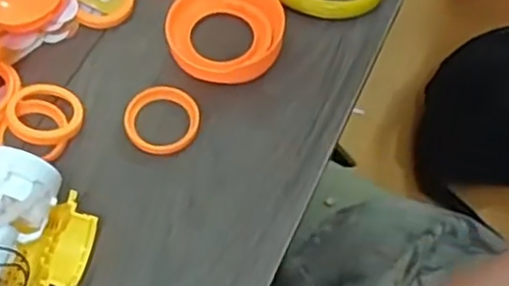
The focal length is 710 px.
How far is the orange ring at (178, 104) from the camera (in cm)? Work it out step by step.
Endpoints: (122, 121), (200, 121)
Physical size ≈ 3.8 cm
Apparent size = 200 − 122 = 78 px
Distance from the camera = focal length × physical size ÷ apparent size = 710 × 3.8 ÷ 78 = 34.6 cm
